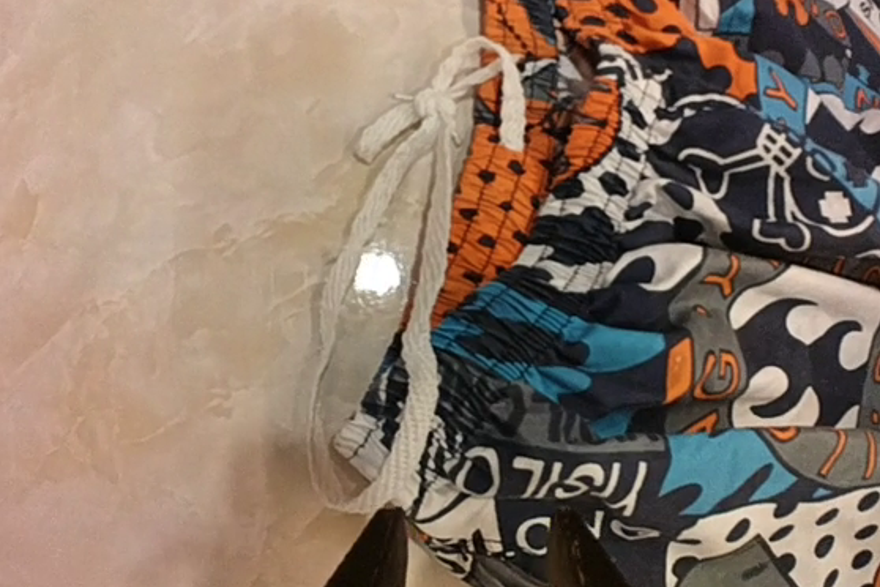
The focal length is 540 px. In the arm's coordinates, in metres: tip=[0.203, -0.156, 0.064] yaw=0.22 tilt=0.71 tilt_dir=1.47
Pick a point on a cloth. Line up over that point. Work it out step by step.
Cloth: pixel (708, 319)
Where the gripper would land: (439, 497)
Error right in the picture ≈ 0.082 m
Error up in the picture ≈ 0.047 m
Picture right, in the arm's axes = (cos(yaw), sin(yaw)) = (cos(0.22), sin(0.22)) = (0.976, 0.218)
Picture up, in the arm's axes = (-sin(yaw), cos(yaw)) = (-0.218, 0.976)
Move = error right × picture right + error up × picture up = 0.082 × (0.976, 0.218) + 0.047 × (-0.218, 0.976) = (0.070, 0.064) m
Goal = tip + move = (0.203, -0.156) + (0.070, 0.064) = (0.273, -0.092) m
Length of the move = √(0.070² + 0.064²) = 0.095 m
Already lined up (within 0.02 m)? 0.095 ≥ 0.02, so no
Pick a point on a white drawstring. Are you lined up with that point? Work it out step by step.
White drawstring: pixel (428, 114)
Where the gripper would land: (439, 497)
Error right in the picture ≈ 0.000 m
Error up in the picture ≈ 0.120 m
Picture right, in the arm's axes = (cos(yaw), sin(yaw)) = (cos(0.22), sin(0.22)) = (0.976, 0.218)
Picture up, in the arm's axes = (-sin(yaw), cos(yaw)) = (-0.218, 0.976)
Move = error right × picture right + error up × picture up = 0.000 × (0.976, 0.218) + 0.120 × (-0.218, 0.976) = (-0.026, 0.117) m
Goal = tip + move = (0.203, -0.156) + (-0.026, 0.117) = (0.177, -0.039) m
Length of the move = √((-0.026)² + 0.117²) = 0.120 m
Lined up (within 0.02 m)? 0.120 ≥ 0.02, so no
